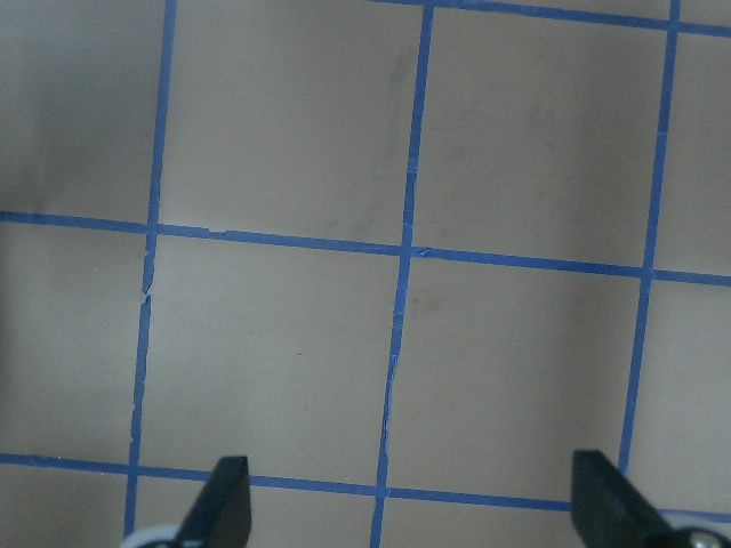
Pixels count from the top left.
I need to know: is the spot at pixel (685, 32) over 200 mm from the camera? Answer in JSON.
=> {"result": true}
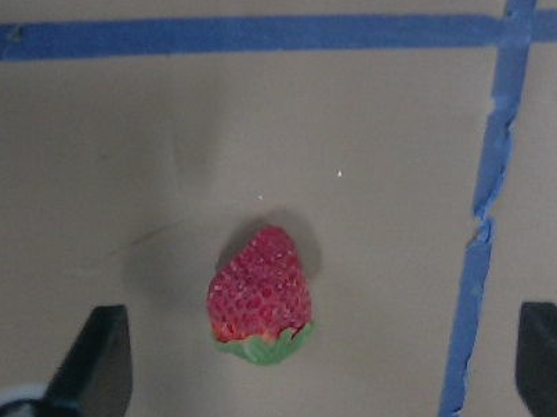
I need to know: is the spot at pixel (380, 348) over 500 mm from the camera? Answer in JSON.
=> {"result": false}
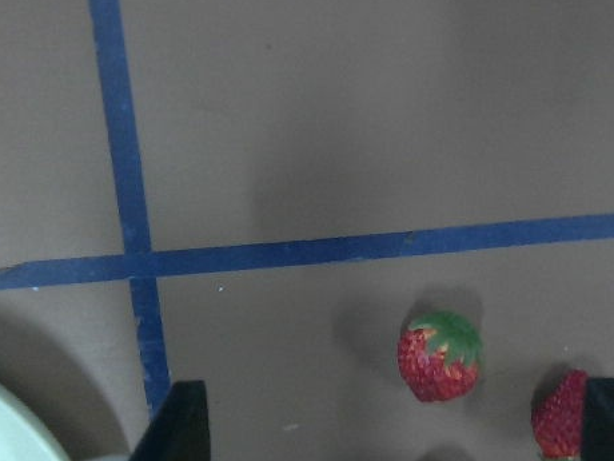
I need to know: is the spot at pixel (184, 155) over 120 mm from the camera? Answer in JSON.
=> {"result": true}
